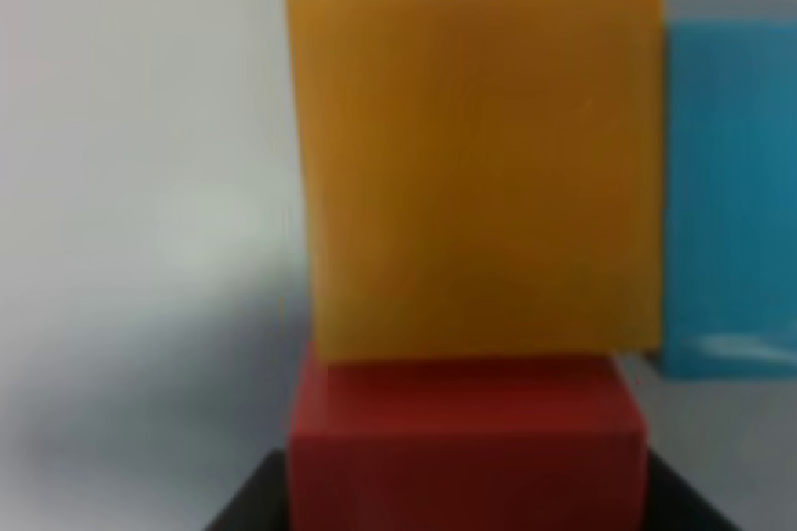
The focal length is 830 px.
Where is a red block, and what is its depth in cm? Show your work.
Pixel: (470, 473)
Endpoints: (288, 480), (644, 480)
Apparent span = 644 - 288 = 356 px
Real span ~ 4.2 cm
Distance from the camera = focal length * real span / apparent span = 830 * 4.2 / 356 = 9.8 cm
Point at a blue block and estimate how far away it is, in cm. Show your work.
Pixel: (760, 193)
Endpoints: (757, 22), (757, 378)
Apparent span = 378 - 22 = 356 px
Real span ~ 4.2 cm
Distance from the camera = focal length * real span / apparent span = 830 * 4.2 / 356 = 9.8 cm
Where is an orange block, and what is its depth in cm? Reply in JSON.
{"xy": [478, 167], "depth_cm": 9.5}
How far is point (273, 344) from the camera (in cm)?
13.2
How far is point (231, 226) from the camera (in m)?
0.129
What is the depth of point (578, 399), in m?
0.103
